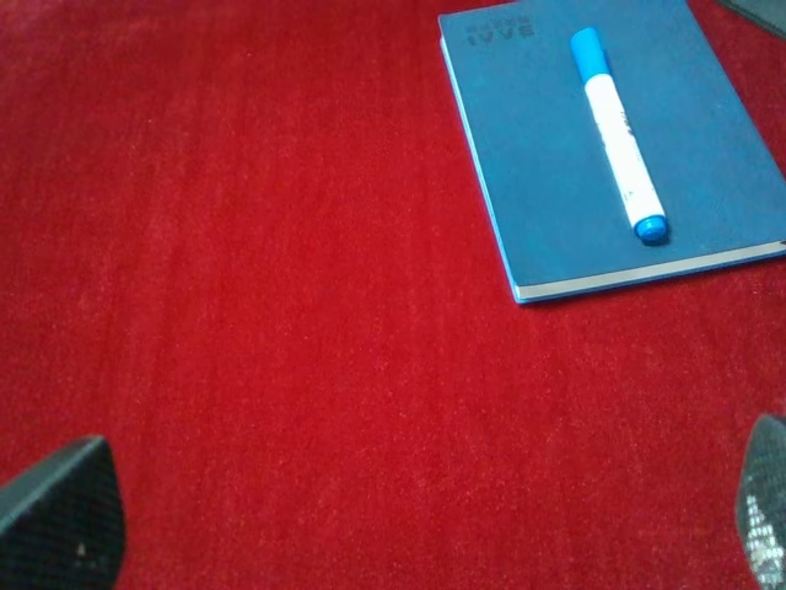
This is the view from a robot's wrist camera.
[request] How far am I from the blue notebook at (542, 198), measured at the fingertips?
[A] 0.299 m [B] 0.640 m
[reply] A
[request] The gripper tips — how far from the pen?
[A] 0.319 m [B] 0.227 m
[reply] A
